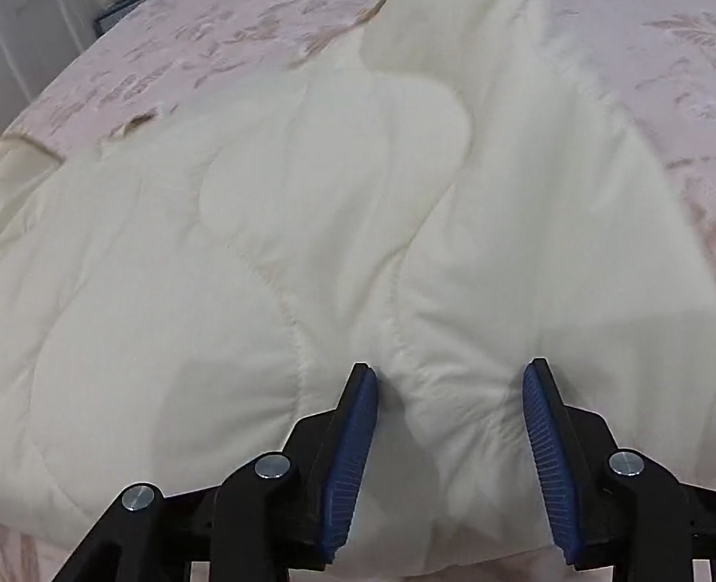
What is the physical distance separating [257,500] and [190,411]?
8.2 centimetres

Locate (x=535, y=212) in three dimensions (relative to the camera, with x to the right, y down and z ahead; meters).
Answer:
(0.051, -0.023, 0.127)

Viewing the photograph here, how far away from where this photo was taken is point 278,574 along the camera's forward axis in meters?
0.059

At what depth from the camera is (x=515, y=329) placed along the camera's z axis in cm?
12.4

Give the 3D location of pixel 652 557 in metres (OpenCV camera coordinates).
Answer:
(0.039, 0.039, 0.048)

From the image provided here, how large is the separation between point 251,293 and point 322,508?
9.3cm

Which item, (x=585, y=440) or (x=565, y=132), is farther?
(x=565, y=132)

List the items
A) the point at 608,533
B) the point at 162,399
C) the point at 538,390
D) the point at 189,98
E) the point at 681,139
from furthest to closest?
1. the point at 189,98
2. the point at 681,139
3. the point at 162,399
4. the point at 538,390
5. the point at 608,533

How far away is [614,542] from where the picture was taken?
57mm

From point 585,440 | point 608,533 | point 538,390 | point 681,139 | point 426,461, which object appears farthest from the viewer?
point 681,139

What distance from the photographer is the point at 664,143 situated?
0.708 ft

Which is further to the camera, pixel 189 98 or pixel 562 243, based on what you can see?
pixel 189 98

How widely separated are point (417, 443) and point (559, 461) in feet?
0.173

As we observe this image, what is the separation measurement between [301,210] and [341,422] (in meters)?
0.085

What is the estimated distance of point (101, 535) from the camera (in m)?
0.063

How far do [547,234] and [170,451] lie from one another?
0.452 ft

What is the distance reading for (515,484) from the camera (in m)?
0.118

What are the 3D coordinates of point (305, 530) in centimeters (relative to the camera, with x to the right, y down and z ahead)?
(-1.0, 3.9, 7.0)

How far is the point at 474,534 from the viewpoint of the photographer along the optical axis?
0.401 ft

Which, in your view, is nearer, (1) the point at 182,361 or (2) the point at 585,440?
(2) the point at 585,440

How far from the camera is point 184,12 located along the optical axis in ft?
2.516

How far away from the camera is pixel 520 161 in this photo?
0.420 feet

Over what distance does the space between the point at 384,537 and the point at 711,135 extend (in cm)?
27.7
